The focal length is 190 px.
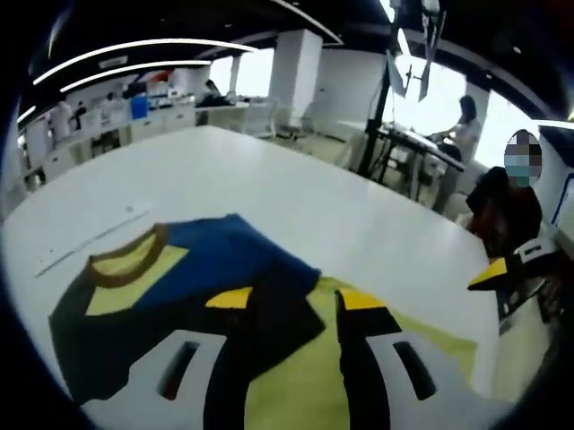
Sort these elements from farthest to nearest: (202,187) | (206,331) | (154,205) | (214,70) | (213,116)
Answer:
(214,70)
(213,116)
(202,187)
(154,205)
(206,331)

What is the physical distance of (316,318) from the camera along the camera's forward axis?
15.7cm

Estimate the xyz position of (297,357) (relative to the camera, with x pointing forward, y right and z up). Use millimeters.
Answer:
(125, 2, -113)

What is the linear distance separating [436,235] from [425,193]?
2.02 meters

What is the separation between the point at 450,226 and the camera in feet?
1.13

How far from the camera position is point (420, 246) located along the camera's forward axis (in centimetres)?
26.7

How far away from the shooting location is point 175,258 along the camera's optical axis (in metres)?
0.18

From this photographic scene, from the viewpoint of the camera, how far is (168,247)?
0.632 feet

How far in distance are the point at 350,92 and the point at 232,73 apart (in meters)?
3.42

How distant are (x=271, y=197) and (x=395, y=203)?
26.5 cm

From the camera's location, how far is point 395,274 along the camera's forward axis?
214 mm

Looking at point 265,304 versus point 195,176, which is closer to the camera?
point 265,304

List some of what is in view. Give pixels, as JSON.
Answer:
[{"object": "seated person", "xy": [512, 210]}, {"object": "yellow-green template cloth", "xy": [459, 350]}]

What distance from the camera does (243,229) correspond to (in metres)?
0.24

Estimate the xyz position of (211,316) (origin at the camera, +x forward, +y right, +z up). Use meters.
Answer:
(0.080, -0.041, -0.049)

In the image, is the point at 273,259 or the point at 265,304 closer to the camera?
the point at 265,304

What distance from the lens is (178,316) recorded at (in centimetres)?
13.0

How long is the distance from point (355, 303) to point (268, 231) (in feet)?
0.56
